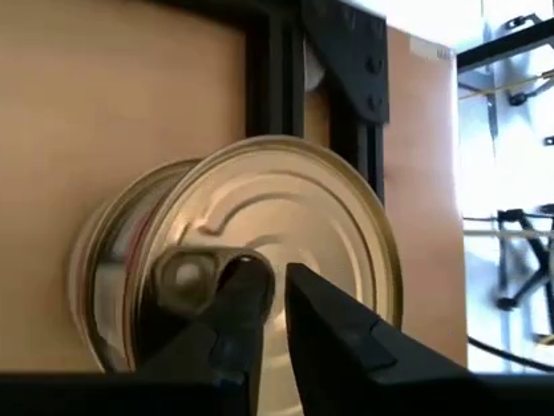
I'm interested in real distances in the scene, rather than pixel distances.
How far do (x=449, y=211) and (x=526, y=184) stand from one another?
1.78 meters

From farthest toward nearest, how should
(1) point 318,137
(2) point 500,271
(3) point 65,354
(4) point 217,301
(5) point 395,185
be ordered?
(2) point 500,271 > (5) point 395,185 > (1) point 318,137 > (3) point 65,354 > (4) point 217,301

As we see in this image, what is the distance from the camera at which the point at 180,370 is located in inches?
2.26

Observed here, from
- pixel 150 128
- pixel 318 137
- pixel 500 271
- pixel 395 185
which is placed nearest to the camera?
pixel 150 128

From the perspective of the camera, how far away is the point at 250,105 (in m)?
0.20

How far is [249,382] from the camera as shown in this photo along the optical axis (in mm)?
64

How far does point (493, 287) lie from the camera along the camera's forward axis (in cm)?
153.1

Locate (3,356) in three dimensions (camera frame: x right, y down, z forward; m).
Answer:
(-0.095, 0.052, 0.141)

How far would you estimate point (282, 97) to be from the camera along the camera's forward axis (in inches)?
8.03

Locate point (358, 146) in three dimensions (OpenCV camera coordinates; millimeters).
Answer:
(41, -32, 231)

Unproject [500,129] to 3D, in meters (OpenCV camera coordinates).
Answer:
(0.853, -0.301, 1.762)

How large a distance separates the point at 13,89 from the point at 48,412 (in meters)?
0.15

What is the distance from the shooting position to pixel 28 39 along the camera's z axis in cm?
15.2

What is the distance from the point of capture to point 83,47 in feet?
0.54

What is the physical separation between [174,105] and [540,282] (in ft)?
5.75

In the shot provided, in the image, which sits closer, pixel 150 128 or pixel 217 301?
pixel 217 301

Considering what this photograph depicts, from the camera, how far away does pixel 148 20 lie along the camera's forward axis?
7.08 inches

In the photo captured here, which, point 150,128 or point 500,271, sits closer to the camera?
point 150,128

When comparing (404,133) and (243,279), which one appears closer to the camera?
(243,279)

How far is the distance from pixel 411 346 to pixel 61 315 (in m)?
0.13

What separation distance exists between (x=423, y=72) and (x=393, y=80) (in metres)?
0.03

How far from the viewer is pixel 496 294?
1538 mm

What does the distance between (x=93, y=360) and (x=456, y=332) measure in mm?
229
